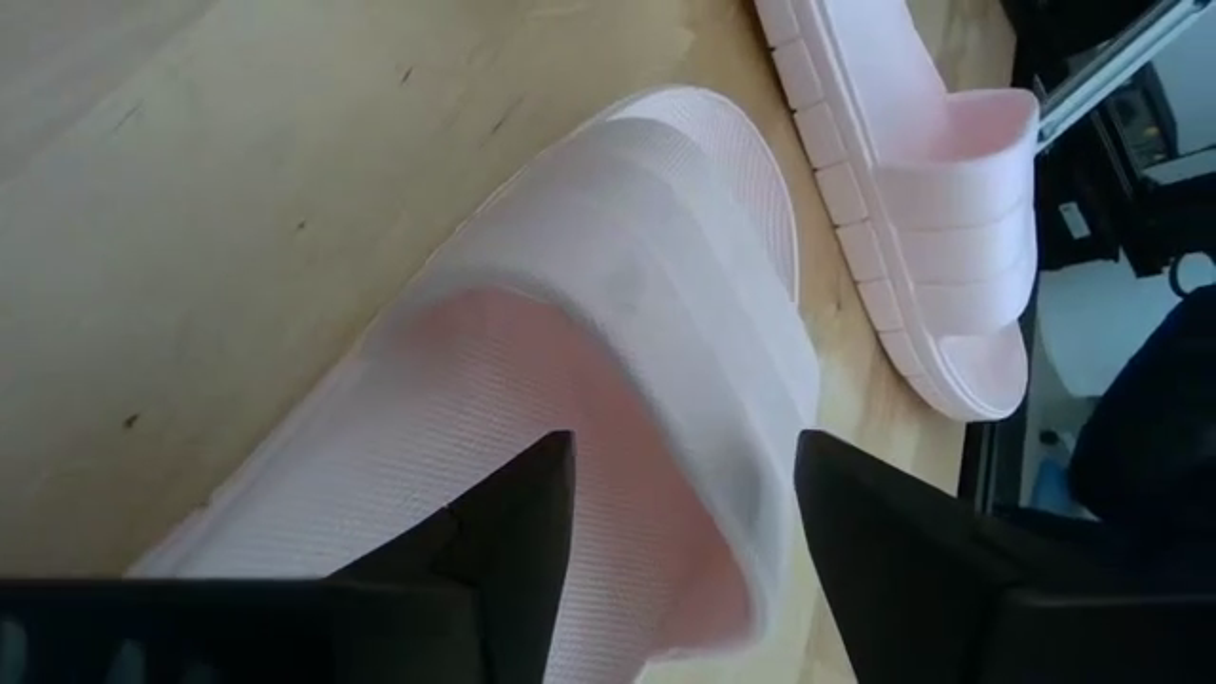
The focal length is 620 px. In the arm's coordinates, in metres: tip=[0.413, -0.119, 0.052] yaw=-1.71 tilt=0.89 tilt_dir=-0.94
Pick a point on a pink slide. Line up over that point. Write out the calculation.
Pink slide: pixel (918, 149)
Spot straight below the gripper: (670, 455)
Gap right in the picture ≈ 0.151 m
Gap up in the picture ≈ 0.123 m
Picture right, in the arm's axes = (cos(yaw), sin(yaw)) = (cos(-1.71), sin(-1.71)) = (-0.139, -0.990)
Picture up, in the arm's axes = (-sin(yaw), cos(yaw)) = (0.990, -0.139)
Move = gap right × picture right + gap up × picture up = 0.151 × (-0.139, -0.990) + 0.123 × (0.990, -0.139) = (0.101, -0.167) m
New position = tip + move = (0.413, -0.119) + (0.101, -0.167) = (0.514, -0.286) m
Distance to move = √(0.101² + (-0.167)²) = 0.195 m
Lined up before the move (within 0.02 m)? 0.195 ≥ 0.02, so no
